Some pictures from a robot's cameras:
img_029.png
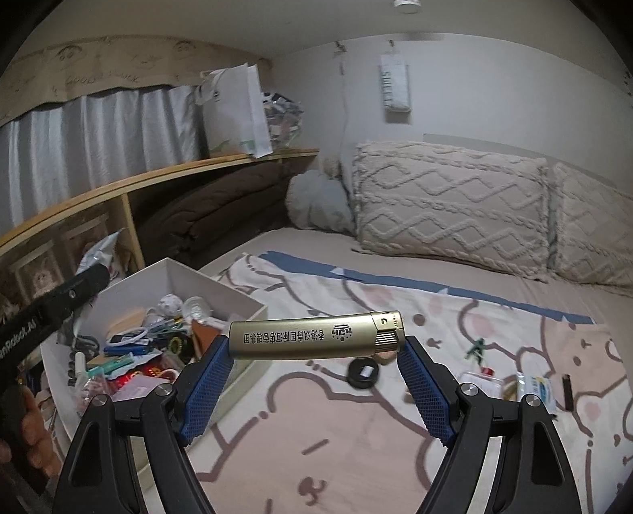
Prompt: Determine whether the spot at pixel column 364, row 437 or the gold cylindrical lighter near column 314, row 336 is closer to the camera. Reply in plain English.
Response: The gold cylindrical lighter near column 314, row 336, I think.

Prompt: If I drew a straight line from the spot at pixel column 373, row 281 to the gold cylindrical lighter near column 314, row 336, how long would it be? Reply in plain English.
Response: Best guess: 45.5 centimetres.

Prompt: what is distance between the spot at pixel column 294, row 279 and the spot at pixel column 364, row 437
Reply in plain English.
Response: Best guess: 38.7 centimetres.

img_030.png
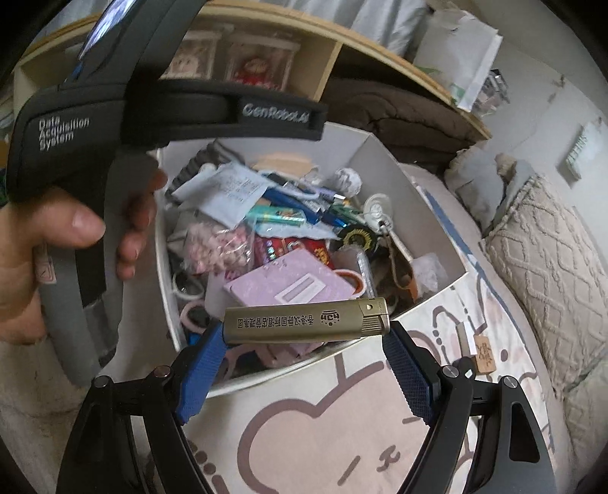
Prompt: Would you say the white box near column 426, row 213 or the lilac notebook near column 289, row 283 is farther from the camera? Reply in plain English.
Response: The white box is the farther one.

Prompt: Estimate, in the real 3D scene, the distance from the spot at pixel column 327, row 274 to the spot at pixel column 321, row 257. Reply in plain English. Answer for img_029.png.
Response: Straight line: 16.4 centimetres.

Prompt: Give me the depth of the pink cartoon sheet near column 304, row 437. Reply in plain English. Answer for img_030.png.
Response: About 17.6 centimetres.

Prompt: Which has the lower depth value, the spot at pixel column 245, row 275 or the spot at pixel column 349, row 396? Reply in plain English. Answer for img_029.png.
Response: the spot at pixel column 349, row 396

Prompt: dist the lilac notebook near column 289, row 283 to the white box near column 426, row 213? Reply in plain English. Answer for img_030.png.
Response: It comes to 22.1 centimetres.

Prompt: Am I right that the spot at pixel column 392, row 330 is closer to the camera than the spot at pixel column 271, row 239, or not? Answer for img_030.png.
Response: yes

